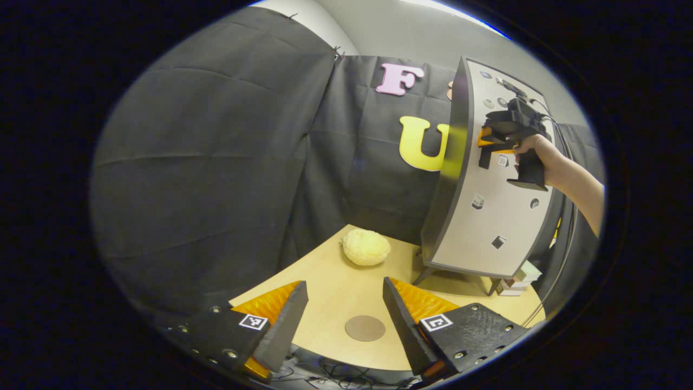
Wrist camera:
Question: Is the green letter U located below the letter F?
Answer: The U is below the F, but it is yellow.

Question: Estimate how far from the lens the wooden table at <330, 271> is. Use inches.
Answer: Close to 20 in.

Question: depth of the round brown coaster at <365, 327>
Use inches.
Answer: Somewhere near 12 in.

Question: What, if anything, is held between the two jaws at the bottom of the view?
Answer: Nothing; the jaws are empty.

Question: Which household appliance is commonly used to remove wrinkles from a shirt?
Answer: A clothes iron.

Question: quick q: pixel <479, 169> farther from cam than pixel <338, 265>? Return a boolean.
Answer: False

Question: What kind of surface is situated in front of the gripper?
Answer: It is a light wooden tabletop with dark fabric hanging behind it.

